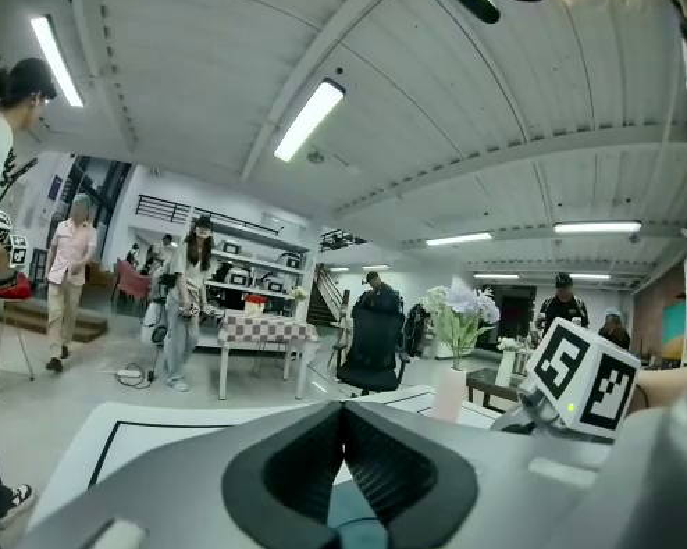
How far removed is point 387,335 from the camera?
1955 millimetres

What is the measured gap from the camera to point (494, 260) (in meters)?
4.638

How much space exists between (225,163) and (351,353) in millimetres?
3458

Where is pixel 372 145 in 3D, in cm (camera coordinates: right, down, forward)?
(33.7, -158.2, 237.9)

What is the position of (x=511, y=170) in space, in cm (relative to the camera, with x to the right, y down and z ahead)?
(202.1, -134.2, 206.4)

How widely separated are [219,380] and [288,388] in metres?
0.774

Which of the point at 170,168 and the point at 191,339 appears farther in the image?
the point at 170,168

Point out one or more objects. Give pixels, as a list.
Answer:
- lid [359, 548]

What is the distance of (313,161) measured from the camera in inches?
90.02

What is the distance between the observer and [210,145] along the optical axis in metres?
2.573

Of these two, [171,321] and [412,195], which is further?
[412,195]

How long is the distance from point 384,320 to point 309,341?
2.494ft

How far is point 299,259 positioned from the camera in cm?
349.0

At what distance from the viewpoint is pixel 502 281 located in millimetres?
4659

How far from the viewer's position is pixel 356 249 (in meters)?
5.076

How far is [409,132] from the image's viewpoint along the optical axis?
2.056 metres

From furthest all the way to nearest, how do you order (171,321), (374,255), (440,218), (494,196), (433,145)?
(374,255)
(440,218)
(494,196)
(433,145)
(171,321)

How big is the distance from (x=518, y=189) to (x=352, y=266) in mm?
3662
